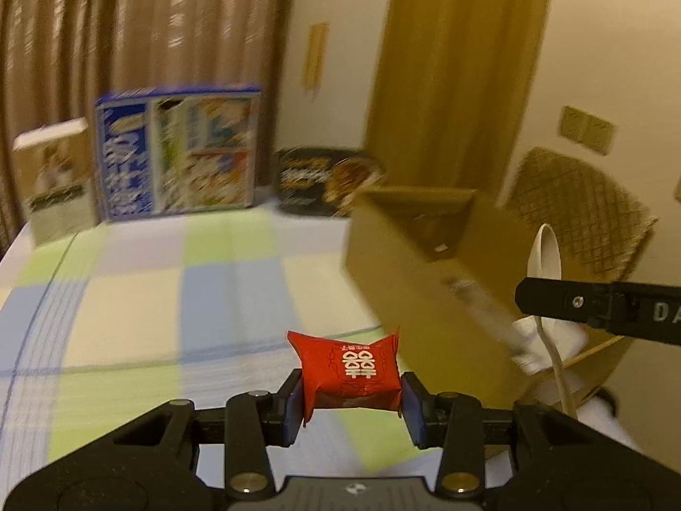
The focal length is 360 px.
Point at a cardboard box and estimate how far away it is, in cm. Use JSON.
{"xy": [404, 264], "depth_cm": 36.3}
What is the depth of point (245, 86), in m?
0.517
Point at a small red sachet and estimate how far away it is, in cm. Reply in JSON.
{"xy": [342, 373], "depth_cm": 14.2}
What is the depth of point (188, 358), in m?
0.354
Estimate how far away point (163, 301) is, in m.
0.415
